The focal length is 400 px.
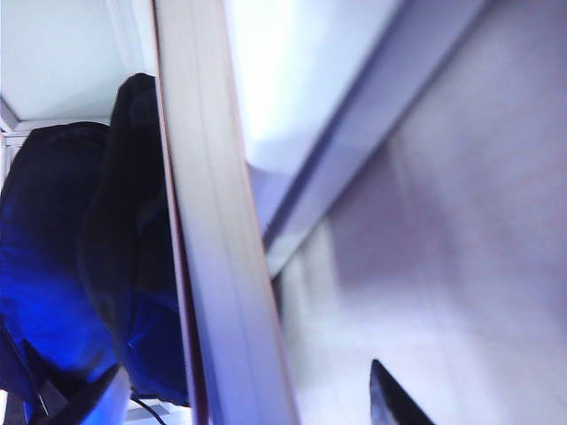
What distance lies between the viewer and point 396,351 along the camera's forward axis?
15.4cm

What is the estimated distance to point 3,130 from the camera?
0.81 metres

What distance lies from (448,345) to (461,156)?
0.06m

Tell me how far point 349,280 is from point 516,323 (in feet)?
0.34

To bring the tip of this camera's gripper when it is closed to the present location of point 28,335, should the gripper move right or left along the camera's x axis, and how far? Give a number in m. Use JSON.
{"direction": "left", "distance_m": 0.239}

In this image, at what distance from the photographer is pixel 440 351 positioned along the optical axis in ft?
0.41

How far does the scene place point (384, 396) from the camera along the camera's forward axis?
0.279 ft

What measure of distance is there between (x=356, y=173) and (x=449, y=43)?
0.07 metres

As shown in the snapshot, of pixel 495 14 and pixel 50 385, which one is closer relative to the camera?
pixel 495 14

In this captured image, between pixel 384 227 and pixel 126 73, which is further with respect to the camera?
pixel 126 73

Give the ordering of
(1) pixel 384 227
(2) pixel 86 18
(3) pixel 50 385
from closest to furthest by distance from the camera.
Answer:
(1) pixel 384 227, (3) pixel 50 385, (2) pixel 86 18

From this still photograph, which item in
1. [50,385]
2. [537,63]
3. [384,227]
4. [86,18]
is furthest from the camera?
[86,18]

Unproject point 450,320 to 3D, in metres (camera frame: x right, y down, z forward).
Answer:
(0.047, 0.032, 0.118)

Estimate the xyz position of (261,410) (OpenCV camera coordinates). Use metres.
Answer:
(-0.006, 0.048, 0.098)

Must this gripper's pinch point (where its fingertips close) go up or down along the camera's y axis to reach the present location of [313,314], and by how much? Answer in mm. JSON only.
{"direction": "down", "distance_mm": 30}

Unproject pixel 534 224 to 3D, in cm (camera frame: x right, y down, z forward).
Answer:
(5.2, 0.3, 8.6)

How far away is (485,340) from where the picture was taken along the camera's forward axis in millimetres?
103

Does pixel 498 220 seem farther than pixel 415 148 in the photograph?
No

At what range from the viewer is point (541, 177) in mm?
83

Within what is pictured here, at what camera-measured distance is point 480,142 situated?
0.10m

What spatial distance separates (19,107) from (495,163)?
2.979ft

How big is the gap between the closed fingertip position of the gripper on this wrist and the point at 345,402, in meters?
0.15

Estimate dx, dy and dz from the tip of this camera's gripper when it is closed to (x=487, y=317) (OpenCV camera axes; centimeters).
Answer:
(6.0, -1.0, 0.7)

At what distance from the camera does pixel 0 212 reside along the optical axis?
0.38m

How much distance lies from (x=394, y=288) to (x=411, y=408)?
0.07m

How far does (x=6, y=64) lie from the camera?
0.67 metres

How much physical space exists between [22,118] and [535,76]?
3.107ft
